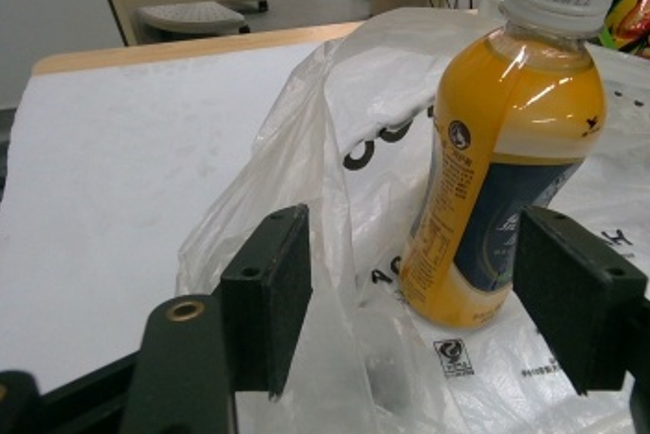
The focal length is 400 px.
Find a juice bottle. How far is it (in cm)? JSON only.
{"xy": [521, 91], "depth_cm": 12.7}
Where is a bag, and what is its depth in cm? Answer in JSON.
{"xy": [393, 373], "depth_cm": 18.9}
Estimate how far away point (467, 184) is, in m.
0.15
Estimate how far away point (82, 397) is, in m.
0.06
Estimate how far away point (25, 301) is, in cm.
20.6
